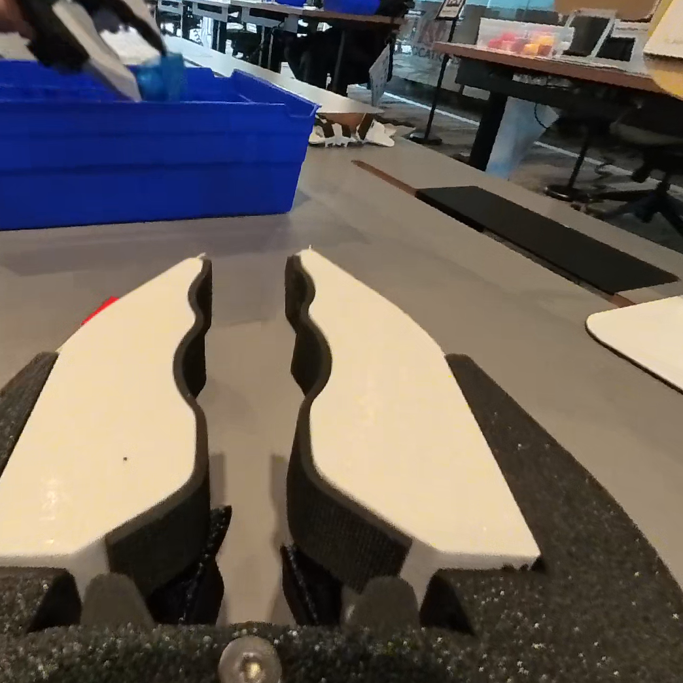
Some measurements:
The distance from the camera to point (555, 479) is 7.8 centimeters.
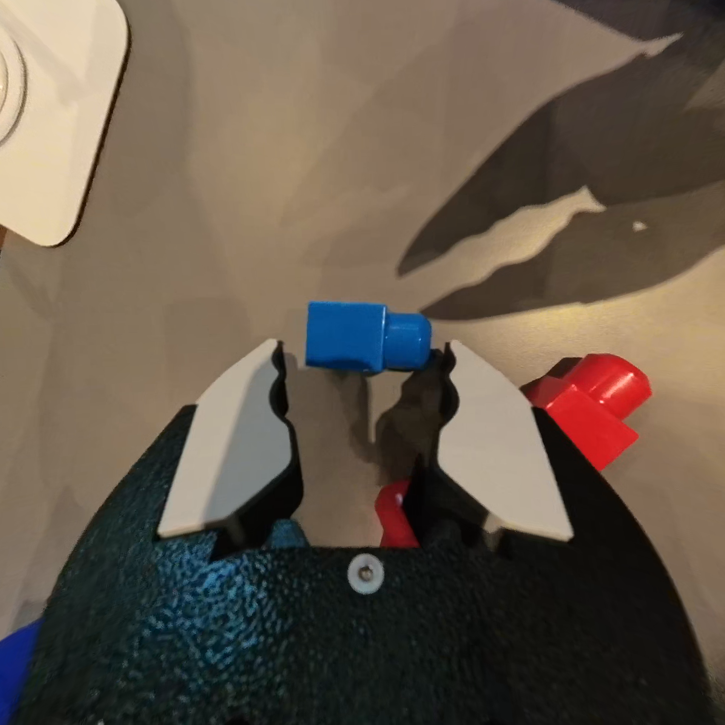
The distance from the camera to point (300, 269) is 17.9 centimeters.
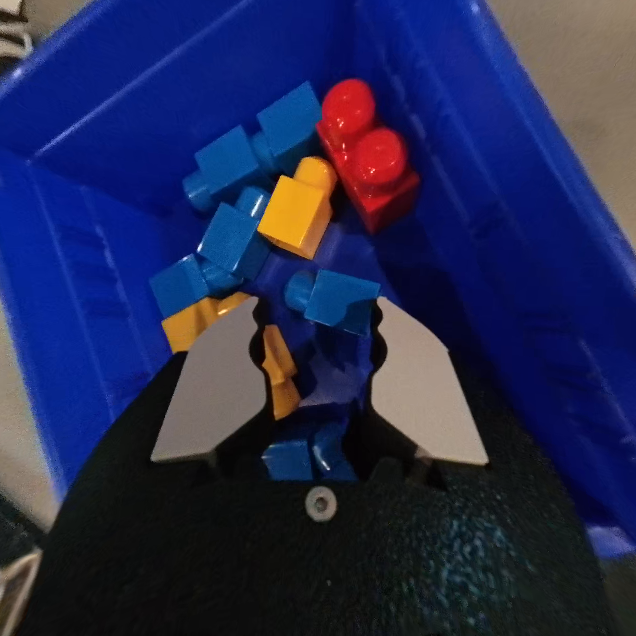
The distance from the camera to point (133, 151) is 16.3 centimeters.
